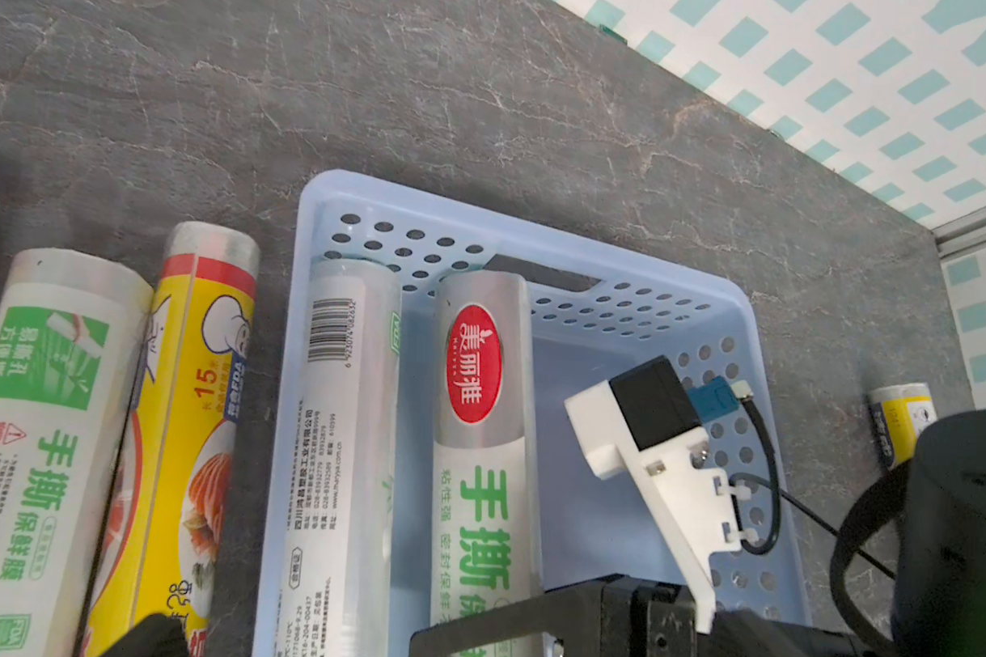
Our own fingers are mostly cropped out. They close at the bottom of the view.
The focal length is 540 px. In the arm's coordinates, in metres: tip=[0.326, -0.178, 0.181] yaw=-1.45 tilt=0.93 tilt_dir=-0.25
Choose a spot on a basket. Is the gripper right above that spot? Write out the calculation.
Basket: at (624, 306)
Spot straight below the gripper: (293, 608)
Gap right in the image ≈ 0.171 m
Gap up in the image ≈ 0.142 m
Image right, in the arm's axes = (cos(yaw), sin(yaw)) = (cos(-1.45), sin(-1.45)) = (0.121, -0.993)
Image up, in the arm's axes = (-sin(yaw), cos(yaw)) = (0.993, 0.121)
Move = gap right × image right + gap up × image up = 0.171 × (0.121, -0.993) + 0.142 × (0.993, 0.121) = (0.162, -0.153) m
Target = tip + move = (0.326, -0.178) + (0.162, -0.153) = (0.488, -0.331) m
Length of the move = √(0.162² + (-0.153)²) = 0.223 m
Lined up (within 0.02 m)? 0.223 ≥ 0.02, so no
